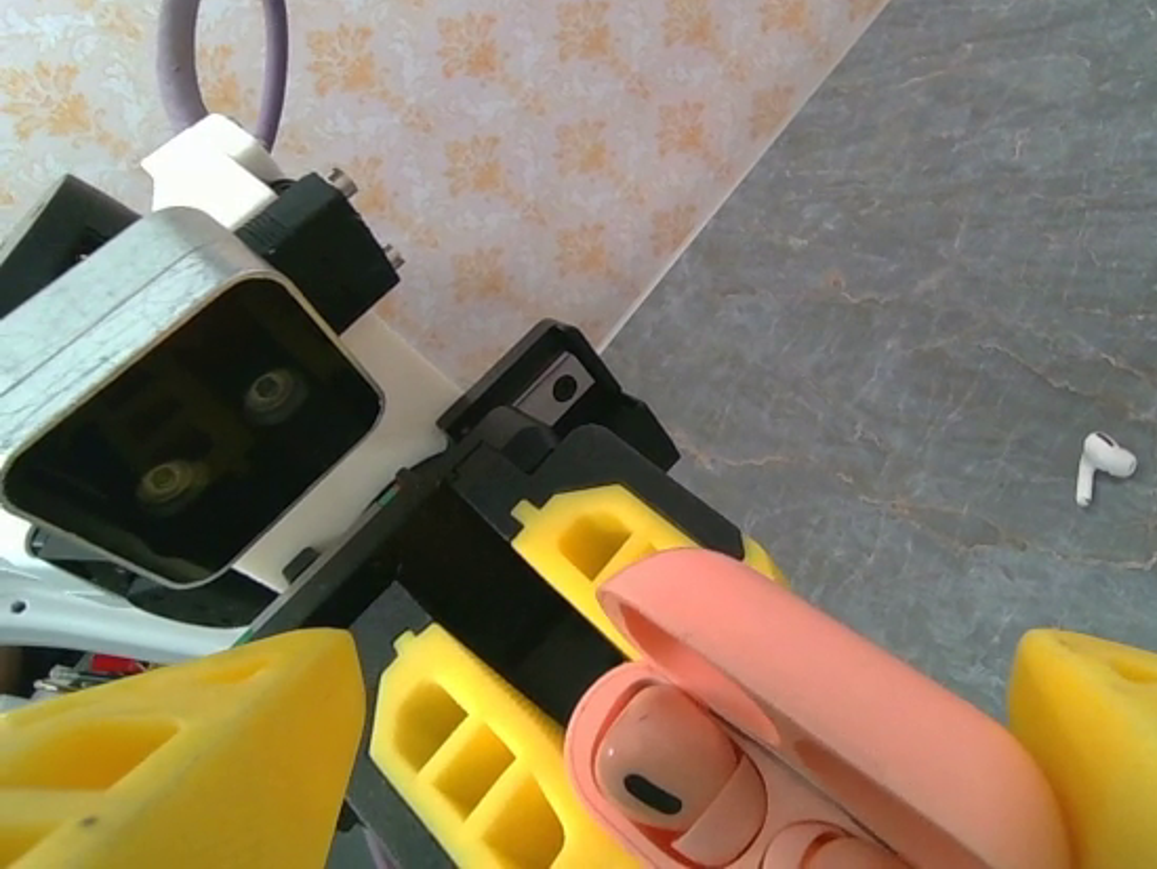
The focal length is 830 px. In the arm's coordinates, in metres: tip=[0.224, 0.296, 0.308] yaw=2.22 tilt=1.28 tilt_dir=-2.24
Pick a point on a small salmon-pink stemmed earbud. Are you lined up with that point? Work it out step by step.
Small salmon-pink stemmed earbud: pixel (670, 769)
Going straight down, the gripper lands at: (684, 666)
Gap right in the image ≈ -0.008 m
Gap up in the image ≈ -0.008 m
Image right, in the arm's axes = (cos(yaw), sin(yaw)) = (cos(2.22), sin(2.22)) = (-0.605, 0.797)
Image up, in the arm's axes = (-sin(yaw), cos(yaw)) = (-0.797, -0.605)
Move = gap right × image right + gap up × image up = -0.008 × (-0.605, 0.797) + (-0.008) × (-0.797, -0.605) = (0.011, -0.002) m
Target = tip + move = (0.224, 0.296) + (0.011, -0.002) = (0.235, 0.294) m
Distance to move = √(0.011² + (-0.002)²) = 0.011 m
Lined up (within 0.02 m)? 0.011 < 0.02, so yes
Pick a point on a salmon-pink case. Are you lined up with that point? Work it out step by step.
Salmon-pink case: pixel (863, 748)
Going straight down, the gripper lands at: (684, 666)
Gap right in the image ≈ 0.020 m
Gap up in the image ≈ -0.012 m
Image right, in the arm's axes = (cos(yaw), sin(yaw)) = (cos(2.22), sin(2.22)) = (-0.605, 0.797)
Image up, in the arm's axes = (-sin(yaw), cos(yaw)) = (-0.797, -0.605)
Move = gap right × image right + gap up × image up = 0.020 × (-0.605, 0.797) + (-0.012) × (-0.797, -0.605) = (-0.003, 0.023) m
Target = tip + move = (0.224, 0.296) + (-0.003, 0.023) = (0.221, 0.319) m
Distance to move = √((-0.003)² + 0.023²) = 0.023 m
Lined up (within 0.02 m)? 0.023 ≥ 0.02, so no
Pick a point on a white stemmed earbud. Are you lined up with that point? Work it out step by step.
White stemmed earbud: pixel (1101, 453)
Going straight down, the gripper lands at: (684, 666)
Gap right in the image ≈ 0.010 m
Gap up in the image ≈ 0.174 m
Image right, in the arm's axes = (cos(yaw), sin(yaw)) = (cos(2.22), sin(2.22)) = (-0.605, 0.797)
Image up, in the arm's axes = (-sin(yaw), cos(yaw)) = (-0.797, -0.605)
Move = gap right × image right + gap up × image up = 0.010 × (-0.605, 0.797) + 0.174 × (-0.797, -0.605) = (-0.145, -0.097) m
Target = tip + move = (0.224, 0.296) + (-0.145, -0.097) = (0.079, 0.199) m
Distance to move = √((-0.145)² + (-0.097)²) = 0.174 m
Lined up (within 0.02 m)? 0.174 ≥ 0.02, so no
